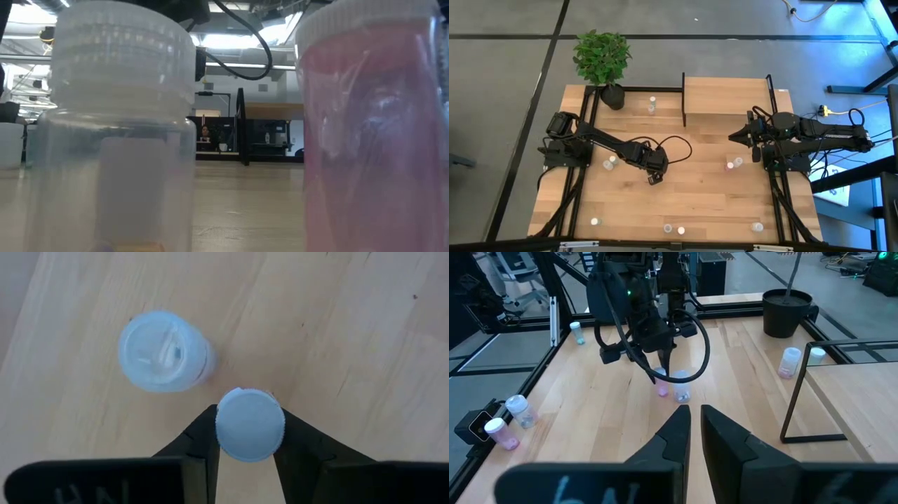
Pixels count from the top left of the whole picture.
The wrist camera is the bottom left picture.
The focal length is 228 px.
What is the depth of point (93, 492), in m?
0.04
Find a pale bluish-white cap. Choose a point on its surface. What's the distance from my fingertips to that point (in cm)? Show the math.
Where the fingertips would meet: at (247, 419), depth ≈ 11.0 cm
Pale bluish-white cap: at (249, 425), depth ≈ 8.5 cm
Forward = object depth - fingertip depth = 8.5 - 11.0 = -2.5 cm
Right of the fingertips ≈ -0.1 cm
Down from the fingertips ≈ -0.2 cm
Straight-line distance = sqrt(forward^2 + right^2 + down^2) = sqrt((-2.5)^2 + (-0.1)^2 + (-0.2)^2) = 2.5 cm
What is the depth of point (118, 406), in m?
0.15
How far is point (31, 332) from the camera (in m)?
0.15
